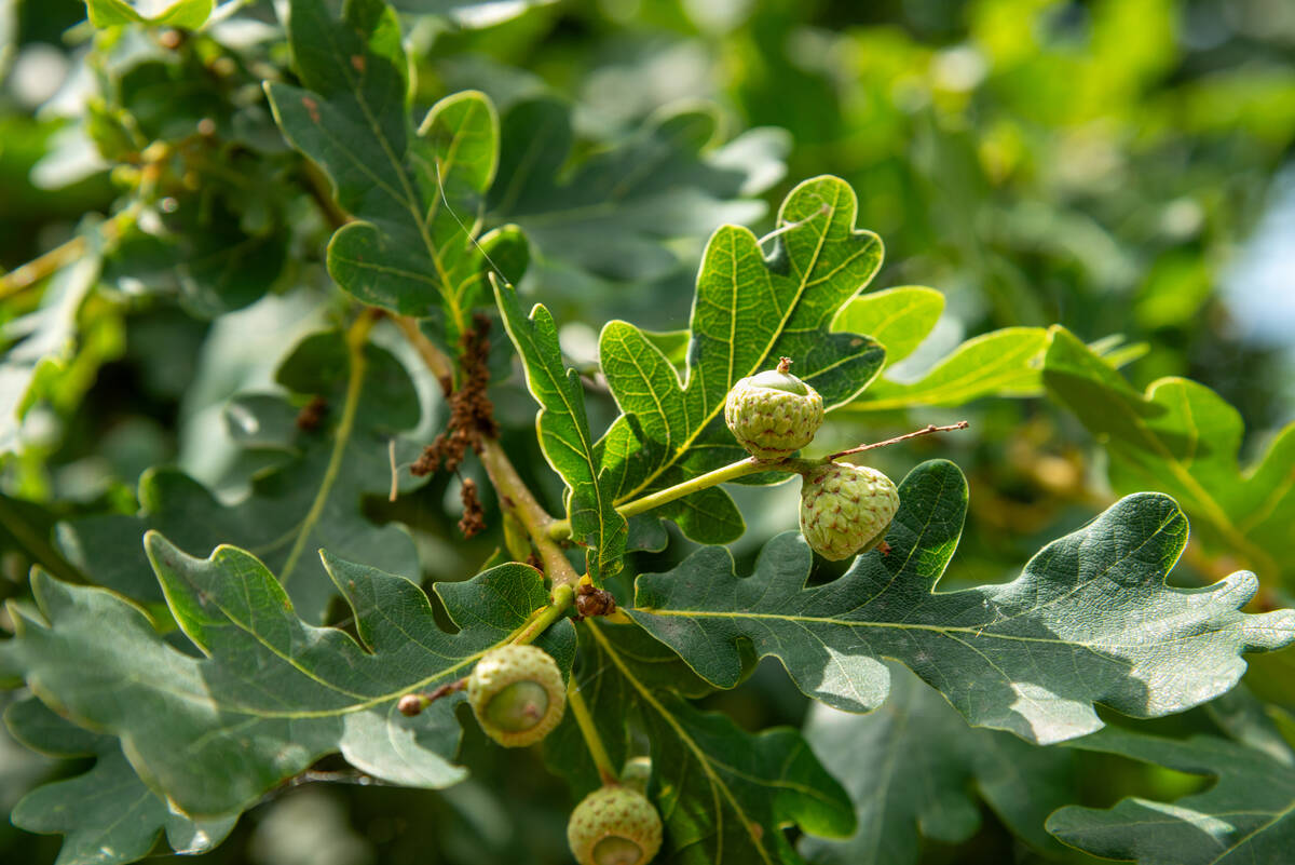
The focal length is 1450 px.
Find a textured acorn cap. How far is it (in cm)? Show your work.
Pixel: (846, 509)
Edges: (802, 534), (894, 482)
Apparent size = sqrt((894 - 802)**2 + (534 - 482)**2) = 106 px
True size ~ 1.6 cm
Depth = focal length * true size / apparent size = 1450 * 1.6 / 106 = 21.9 cm
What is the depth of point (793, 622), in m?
0.224
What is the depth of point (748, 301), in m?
0.234
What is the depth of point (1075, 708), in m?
0.206
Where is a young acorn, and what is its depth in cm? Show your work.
Pixel: (773, 411)
Edges: (724, 420), (821, 405)
Apparent size = sqrt((821 - 724)**2 + (420 - 405)**2) = 98 px
True size ~ 1.4 cm
Depth = focal length * true size / apparent size = 1450 * 1.4 / 98 = 20.7 cm
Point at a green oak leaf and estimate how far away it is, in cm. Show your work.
Pixel: (739, 349)
Edges: (617, 501), (856, 203)
Apparent size = sqrt((856 - 617)**2 + (501 - 203)**2) = 382 px
True size ~ 6.2 cm
Depth = focal length * true size / apparent size = 1450 * 6.2 / 382 = 23.5 cm
